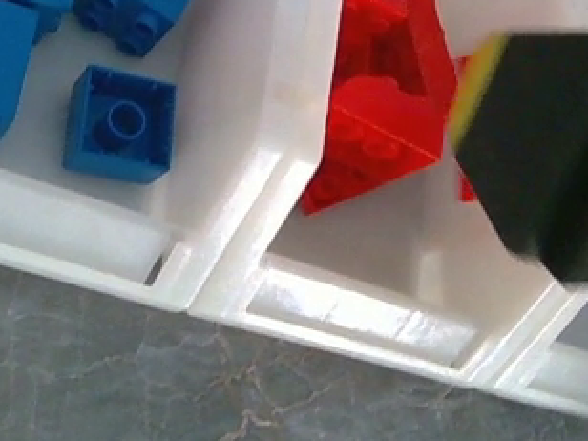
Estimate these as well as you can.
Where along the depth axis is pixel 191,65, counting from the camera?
10.6 in
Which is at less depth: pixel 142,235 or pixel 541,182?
pixel 541,182
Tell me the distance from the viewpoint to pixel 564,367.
11.8 in
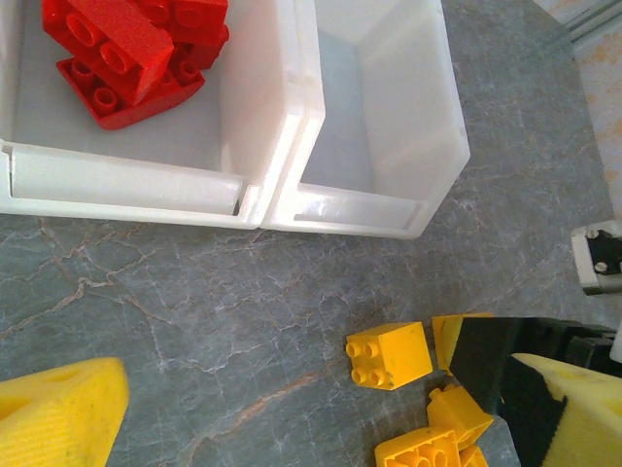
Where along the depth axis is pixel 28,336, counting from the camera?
6.4 in
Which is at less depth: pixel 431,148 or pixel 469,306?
pixel 431,148
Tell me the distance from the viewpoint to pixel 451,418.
10.0 in
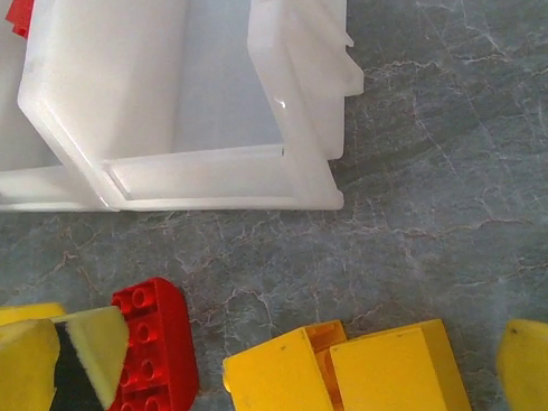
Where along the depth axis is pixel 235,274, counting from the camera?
8.3 in
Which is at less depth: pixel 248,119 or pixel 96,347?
pixel 96,347
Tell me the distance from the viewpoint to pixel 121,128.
8.2 in
